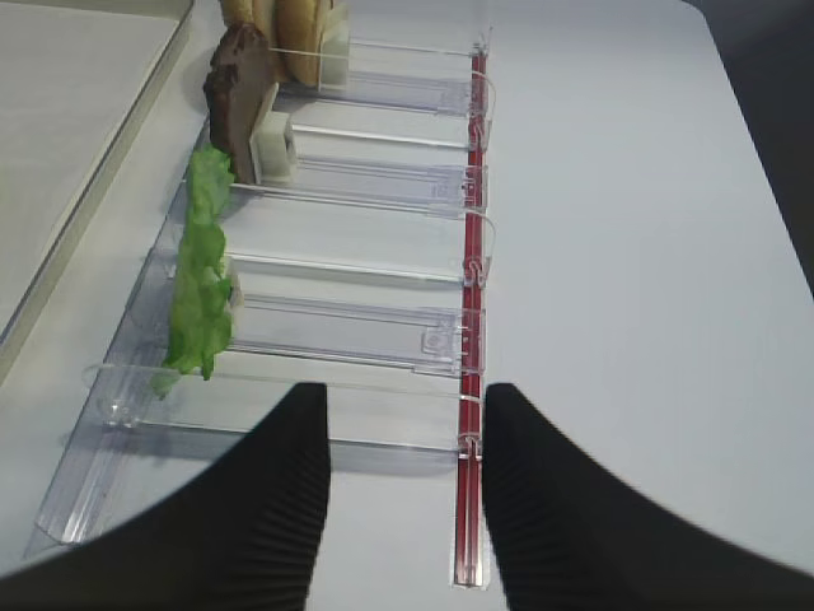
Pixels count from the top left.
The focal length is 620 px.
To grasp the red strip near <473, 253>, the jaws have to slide right.
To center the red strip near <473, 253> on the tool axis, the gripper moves 0.040 meters to the right and 0.052 meters down.
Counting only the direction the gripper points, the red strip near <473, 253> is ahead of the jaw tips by 0.253 meters.
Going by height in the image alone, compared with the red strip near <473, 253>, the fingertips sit lower.
